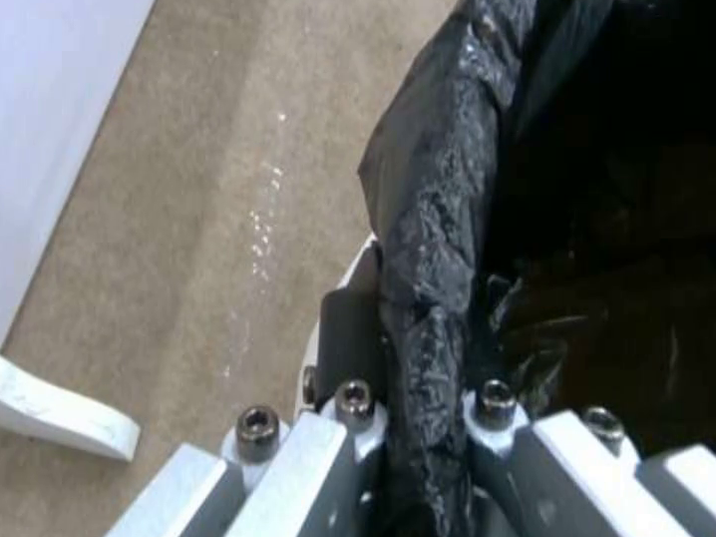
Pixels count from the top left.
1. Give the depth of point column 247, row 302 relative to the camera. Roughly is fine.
I'd estimate 21 inches.
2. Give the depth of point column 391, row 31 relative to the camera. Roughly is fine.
I'd estimate 29 inches.
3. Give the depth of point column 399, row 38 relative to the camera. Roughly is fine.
I'd estimate 29 inches.
